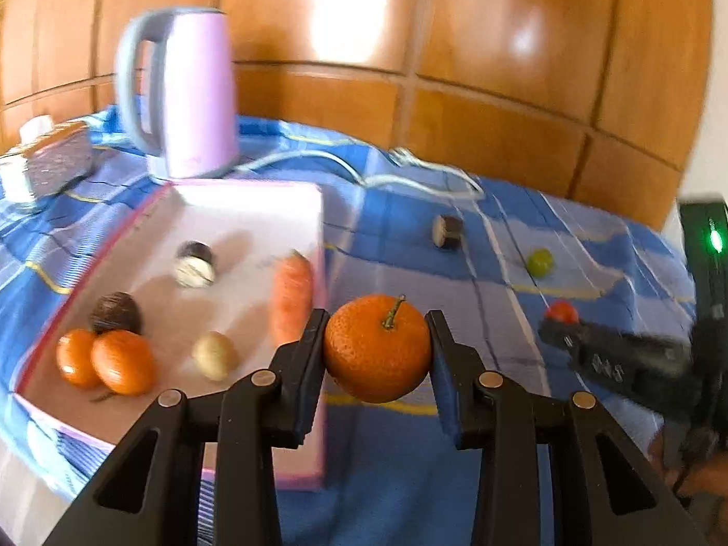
**Question:** For the dark-and-white roll, the stationary target, which direction must the orange mandarin be moved horizontally in the image?
**Answer:** Left

**Question:** Would the robot find the orange mandarin narrow enough for its fingers, which open to 8 cm?
**Answer:** Yes

**Question:** In the image, going from the dark-and-white roll to the orange mandarin, is the direction up or down?
**Answer:** Down

**Question:** If the gripper picked up the pink tray at 254,196, would it bring it closer to the camera or farther from the camera to place it at the dark round fruit at 117,312?
**Answer:** Closer

